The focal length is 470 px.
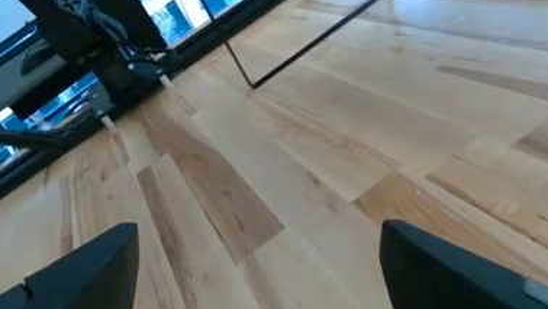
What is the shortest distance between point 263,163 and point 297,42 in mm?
233

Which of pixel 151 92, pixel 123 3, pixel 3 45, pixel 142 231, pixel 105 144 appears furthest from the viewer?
pixel 3 45

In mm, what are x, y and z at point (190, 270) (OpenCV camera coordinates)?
(-63, 87, 345)

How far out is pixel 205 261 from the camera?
34.6 centimetres

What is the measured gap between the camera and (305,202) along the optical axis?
348 mm

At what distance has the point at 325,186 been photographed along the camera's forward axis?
1.156ft

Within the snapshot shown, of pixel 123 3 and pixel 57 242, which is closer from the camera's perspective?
pixel 57 242

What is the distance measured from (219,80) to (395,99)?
28.3 centimetres

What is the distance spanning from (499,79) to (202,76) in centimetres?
40.8

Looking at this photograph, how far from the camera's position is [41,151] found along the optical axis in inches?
27.55

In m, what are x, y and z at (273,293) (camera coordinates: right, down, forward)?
(-0.001, 0.086, 0.292)

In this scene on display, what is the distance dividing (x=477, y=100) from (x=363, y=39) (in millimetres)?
187

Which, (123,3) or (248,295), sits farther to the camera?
(123,3)

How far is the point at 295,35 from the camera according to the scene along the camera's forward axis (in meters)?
0.61

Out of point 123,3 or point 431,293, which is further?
point 123,3

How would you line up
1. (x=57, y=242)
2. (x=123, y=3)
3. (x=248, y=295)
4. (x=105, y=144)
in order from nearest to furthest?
(x=248, y=295) < (x=57, y=242) < (x=105, y=144) < (x=123, y=3)

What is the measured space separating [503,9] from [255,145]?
0.24 meters

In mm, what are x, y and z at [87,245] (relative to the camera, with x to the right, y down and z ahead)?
(-36, 18, 87)

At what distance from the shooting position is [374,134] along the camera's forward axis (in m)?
0.38

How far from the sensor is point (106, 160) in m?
0.59

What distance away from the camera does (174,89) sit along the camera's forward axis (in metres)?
0.68

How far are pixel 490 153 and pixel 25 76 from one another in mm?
1046

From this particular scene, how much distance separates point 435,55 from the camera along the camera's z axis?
0.42 meters
